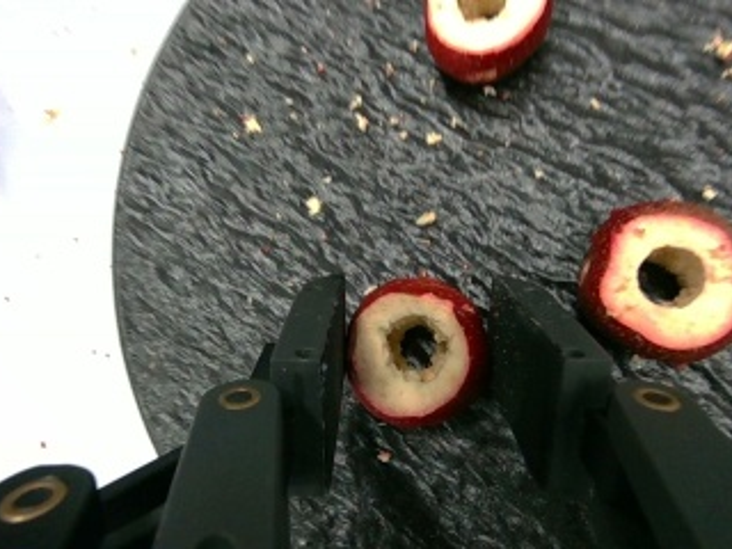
Input: So how far away from us is point [589, 465] in this picture?
A. 6.7 cm
B. 13.9 cm
Output: A. 6.7 cm
Input: Is the cored red fruit slice at pixel [417, 348] at less than 4.9 cm from the camera?
A. No
B. Yes
Output: A. No
Input: How far off is point [401, 168] from whoever took this picture?
A. 32.7 cm
B. 20.3 cm
C. 12.6 cm
D. 52.5 cm
Output: C. 12.6 cm
Input: Estimate the camera's range to point [216, 280].
A. 21.6 cm
B. 13.3 cm
C. 8.2 cm
Output: B. 13.3 cm
Input: Of point [689, 357] and point [410, 513], which sits deeper in the scene?
A. point [410, 513]
B. point [689, 357]
Output: A. point [410, 513]
Input: point [316, 33] further than 8 cm from cam
A. Yes
B. No
Output: A. Yes
